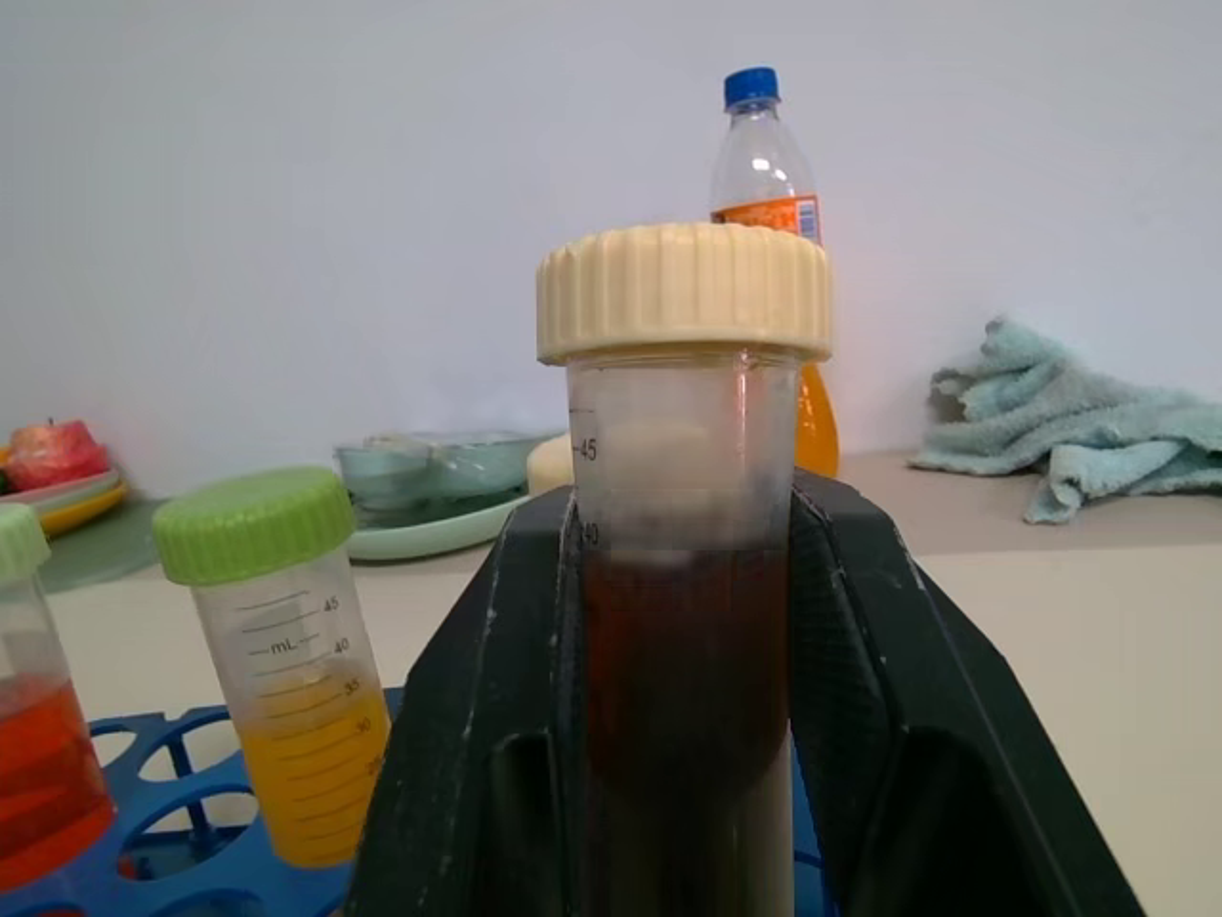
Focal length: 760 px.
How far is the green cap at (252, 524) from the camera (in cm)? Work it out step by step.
True span ≈ 3.4 cm
Opposite edges: (159, 548), (348, 501)
Span in the image = √((348 - 159)² + (548 - 501)²) = 195 px
Depth = focal length · true span / span in the image = 760 · 3.4 / 195 = 13.3 cm
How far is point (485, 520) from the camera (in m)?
0.460
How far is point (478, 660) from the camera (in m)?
0.064
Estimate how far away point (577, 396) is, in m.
0.081
